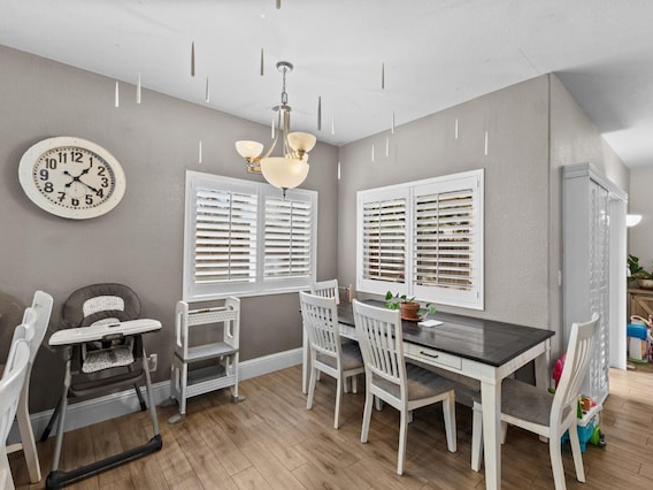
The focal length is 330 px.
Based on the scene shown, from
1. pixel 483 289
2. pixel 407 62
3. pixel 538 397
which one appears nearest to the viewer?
pixel 538 397

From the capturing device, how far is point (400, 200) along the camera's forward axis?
3.41 meters

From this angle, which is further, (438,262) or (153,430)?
(438,262)

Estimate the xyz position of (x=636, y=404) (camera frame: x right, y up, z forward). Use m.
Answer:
(2.69, -1.38, 2.77)

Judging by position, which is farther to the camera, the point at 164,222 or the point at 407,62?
the point at 164,222

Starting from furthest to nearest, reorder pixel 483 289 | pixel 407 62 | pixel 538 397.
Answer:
pixel 483 289, pixel 407 62, pixel 538 397

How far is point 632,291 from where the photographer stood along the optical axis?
4417mm

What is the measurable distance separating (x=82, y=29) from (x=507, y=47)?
2.69m

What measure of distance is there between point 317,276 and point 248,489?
7.80ft

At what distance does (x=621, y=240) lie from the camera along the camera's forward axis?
3.57 meters

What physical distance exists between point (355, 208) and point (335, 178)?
1.73 ft

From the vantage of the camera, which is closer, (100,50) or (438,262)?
(100,50)

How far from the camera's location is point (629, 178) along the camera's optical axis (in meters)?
4.91

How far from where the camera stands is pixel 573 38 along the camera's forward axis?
1.99 meters

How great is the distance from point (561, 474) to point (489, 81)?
8.57ft

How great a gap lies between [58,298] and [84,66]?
172 centimetres

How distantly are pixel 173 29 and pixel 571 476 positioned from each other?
3605 mm

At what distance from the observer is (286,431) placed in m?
2.41

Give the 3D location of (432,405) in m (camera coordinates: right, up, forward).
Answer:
(0.92, -1.38, 2.78)

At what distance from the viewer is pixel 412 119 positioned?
3285 mm

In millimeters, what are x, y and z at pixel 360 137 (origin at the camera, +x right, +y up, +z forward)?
(405, 1275, 3856)

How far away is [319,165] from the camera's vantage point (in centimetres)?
400

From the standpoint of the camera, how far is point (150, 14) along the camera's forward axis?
1895 millimetres
